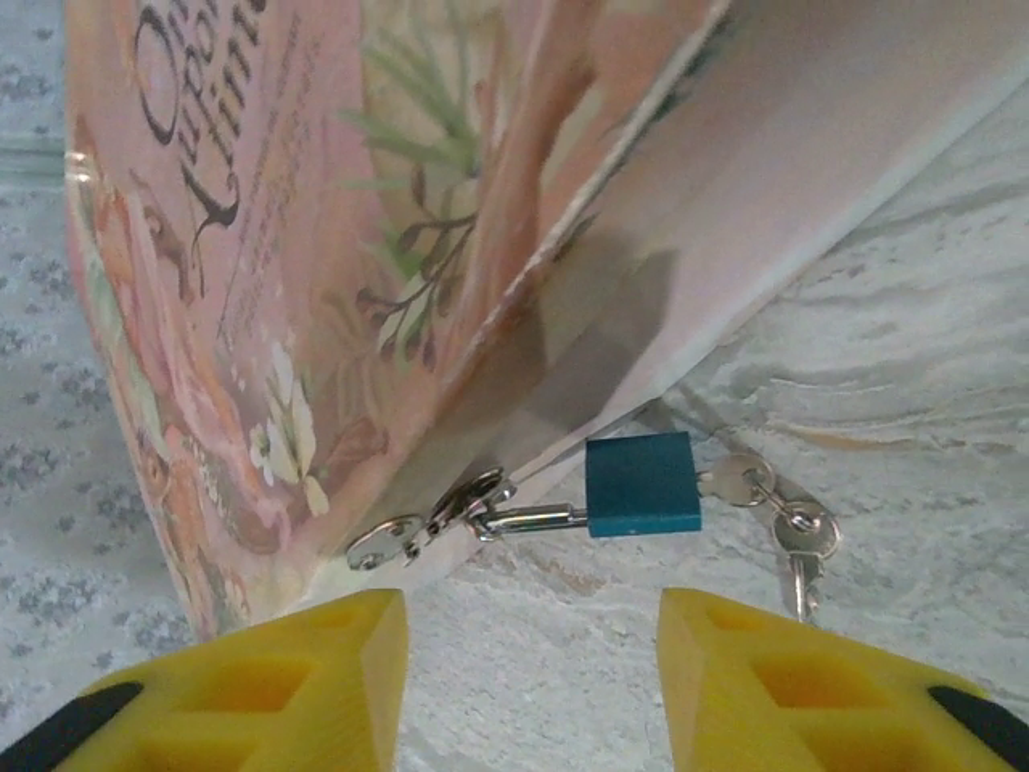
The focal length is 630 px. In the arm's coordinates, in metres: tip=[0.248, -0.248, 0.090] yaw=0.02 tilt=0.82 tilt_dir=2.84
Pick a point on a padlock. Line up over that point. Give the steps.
Padlock: at (643, 483)
Going straight down, the gripper lands at: (763, 494)
Gap right in the picture ≈ -0.018 m
Gap up in the picture ≈ 0.003 m
Picture right, in the arm's axes = (cos(yaw), sin(yaw)) = (cos(0.02), sin(0.02)) = (1.000, 0.020)
Picture up, in the arm's axes = (-sin(yaw), cos(yaw)) = (-0.020, 1.000)
Move = gap right · picture right + gap up · picture up = -0.018 · (1.000, 0.020) + 0.003 · (-0.020, 1.000) = (-0.018, 0.003) m
Goal = tip + move = (0.248, -0.248) + (-0.018, 0.003) = (0.230, -0.245) m
Distance to move = √((-0.018)² + 0.003²) = 0.018 m
Already lined up (within 0.02 m)? 0.018 < 0.02, so yes
